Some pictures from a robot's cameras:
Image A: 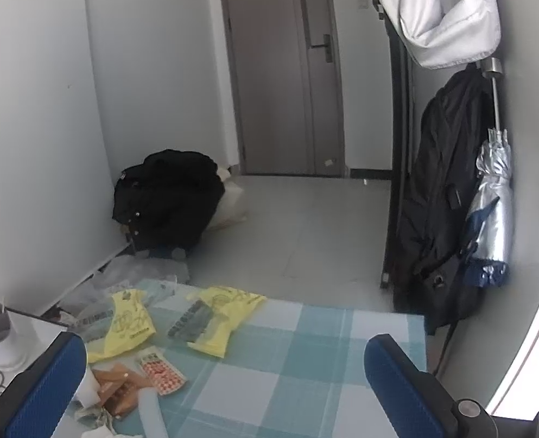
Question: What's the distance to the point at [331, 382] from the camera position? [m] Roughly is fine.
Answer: 0.3 m.

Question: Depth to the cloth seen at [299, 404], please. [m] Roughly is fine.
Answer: 0.3 m.

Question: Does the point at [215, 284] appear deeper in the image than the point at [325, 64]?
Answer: No.

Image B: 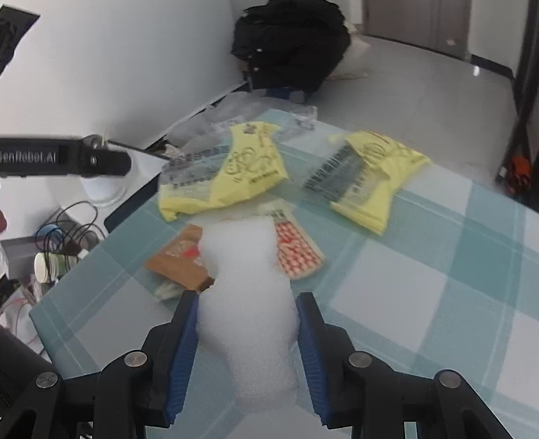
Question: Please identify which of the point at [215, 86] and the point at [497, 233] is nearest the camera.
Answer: The point at [497, 233].

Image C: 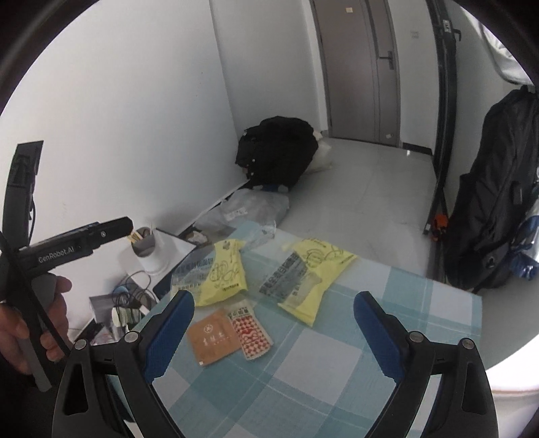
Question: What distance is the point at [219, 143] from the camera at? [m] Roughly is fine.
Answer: 1.1 m.

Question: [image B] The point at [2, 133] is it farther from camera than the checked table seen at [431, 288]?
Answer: Yes.

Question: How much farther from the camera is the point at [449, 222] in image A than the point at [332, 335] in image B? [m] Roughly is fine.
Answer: 0.4 m.

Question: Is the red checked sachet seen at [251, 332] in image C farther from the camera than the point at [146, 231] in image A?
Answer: No.

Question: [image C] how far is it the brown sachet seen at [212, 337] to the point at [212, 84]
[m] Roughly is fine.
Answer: 1.2 m.

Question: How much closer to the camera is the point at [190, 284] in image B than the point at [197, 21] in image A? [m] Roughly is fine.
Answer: 1.8 m.

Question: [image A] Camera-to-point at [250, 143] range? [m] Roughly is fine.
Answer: 2.7 m.

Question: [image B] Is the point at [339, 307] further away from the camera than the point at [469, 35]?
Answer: No.

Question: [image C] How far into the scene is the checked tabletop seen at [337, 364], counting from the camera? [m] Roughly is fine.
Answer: 0.2 m.

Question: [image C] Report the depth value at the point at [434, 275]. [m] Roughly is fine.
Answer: 0.7 m.

